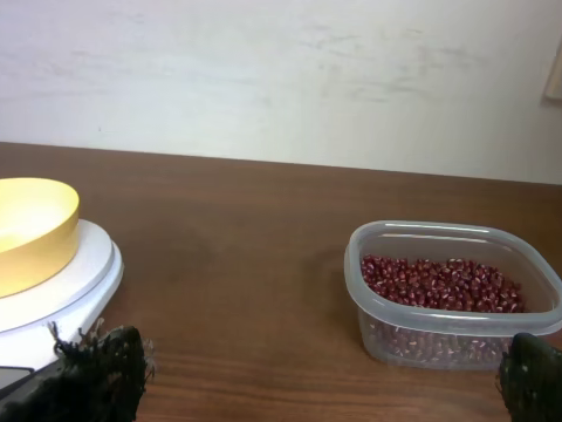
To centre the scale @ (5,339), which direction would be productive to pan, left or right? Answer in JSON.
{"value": "left"}
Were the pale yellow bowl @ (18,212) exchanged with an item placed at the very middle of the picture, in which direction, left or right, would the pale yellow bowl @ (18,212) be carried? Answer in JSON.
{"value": "right"}
